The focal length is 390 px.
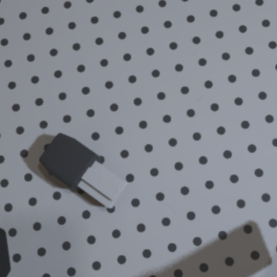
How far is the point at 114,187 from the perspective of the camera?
14.5 centimetres

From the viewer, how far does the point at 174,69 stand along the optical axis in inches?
6.50

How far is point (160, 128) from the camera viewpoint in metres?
0.161

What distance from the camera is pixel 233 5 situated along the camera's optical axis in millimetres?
168

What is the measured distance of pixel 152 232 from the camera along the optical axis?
0.153 meters

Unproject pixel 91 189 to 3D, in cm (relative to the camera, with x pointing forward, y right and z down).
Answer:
(14.8, -1.8, 1.9)

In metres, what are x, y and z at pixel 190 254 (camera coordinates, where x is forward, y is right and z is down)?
(0.150, 0.020, 0.045)

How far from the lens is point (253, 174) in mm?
153

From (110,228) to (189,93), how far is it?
0.064 meters

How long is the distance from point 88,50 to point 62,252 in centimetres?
8.5

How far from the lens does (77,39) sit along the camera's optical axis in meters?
0.172

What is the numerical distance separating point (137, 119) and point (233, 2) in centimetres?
6.6

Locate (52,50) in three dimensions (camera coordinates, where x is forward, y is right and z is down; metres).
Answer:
(0.172, -0.037, -0.038)

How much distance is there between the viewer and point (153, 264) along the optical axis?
15.1 cm

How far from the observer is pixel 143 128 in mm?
161

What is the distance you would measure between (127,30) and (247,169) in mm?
78
